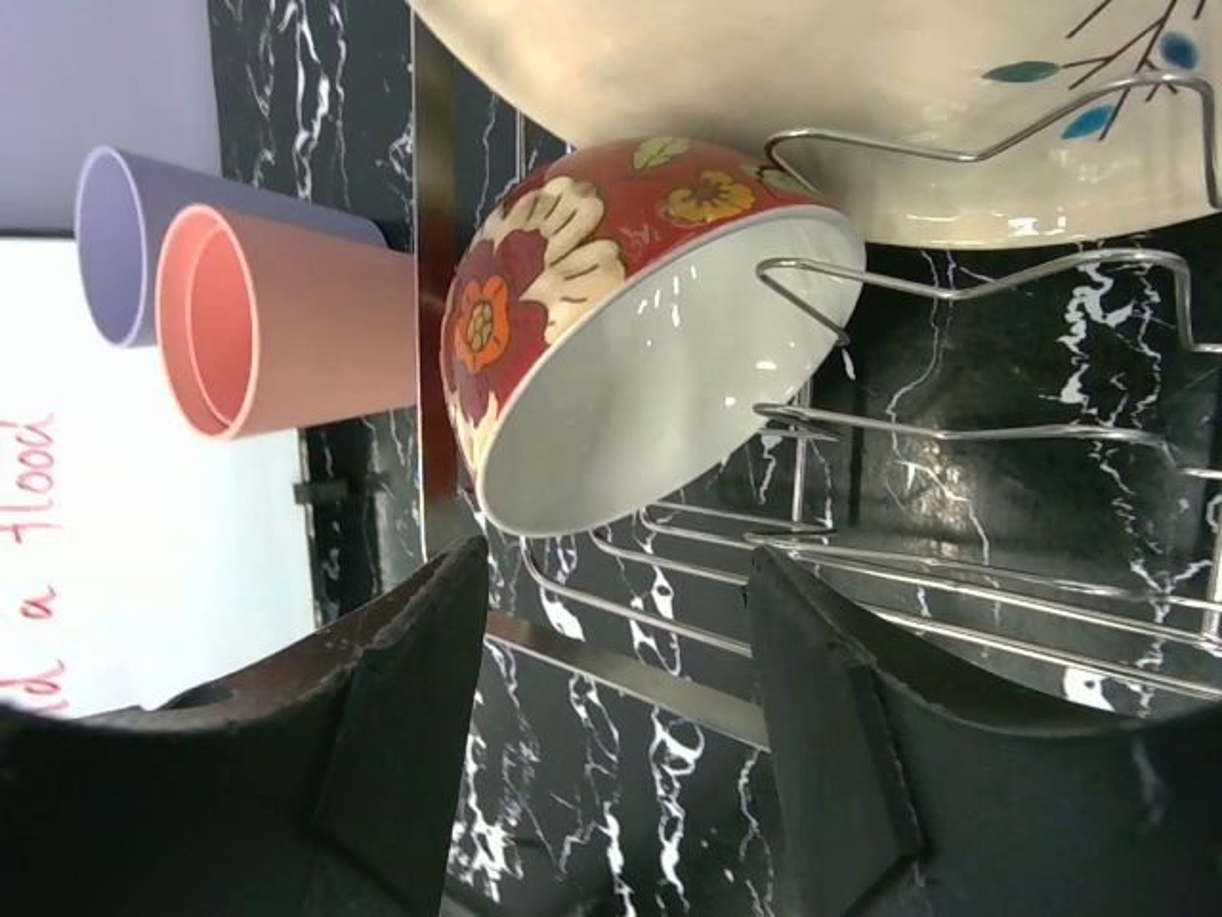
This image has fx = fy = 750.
gripper aperture needed for the red flowered bowl seen at (575,319)? (in centimetres) No need to be exact. Reply in plain English.
The red flowered bowl seen at (575,319) has a width of 10 cm.
If I drew a straight line from the red flowered bowl seen at (575,319) to the pink cup seen at (287,323), how long would it be? (in centimetres) No need to be exact. Reply in plain English.
The estimated distance from the pink cup seen at (287,323) to the red flowered bowl seen at (575,319) is 16 cm.
Is the pink cup seen at (287,323) or is the red flowered bowl seen at (575,319) the farther one from the camera? Reply in plain English.
Of the pink cup seen at (287,323) and the red flowered bowl seen at (575,319), the more distant from the viewpoint is the pink cup.
